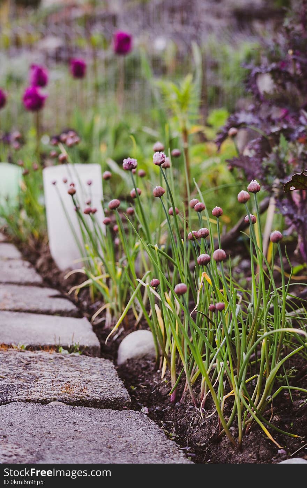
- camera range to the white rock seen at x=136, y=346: 1114 mm.
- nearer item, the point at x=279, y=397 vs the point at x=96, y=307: The point at x=279, y=397.
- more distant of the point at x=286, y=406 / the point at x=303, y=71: The point at x=303, y=71.
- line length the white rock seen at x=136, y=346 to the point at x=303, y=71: 594 mm.
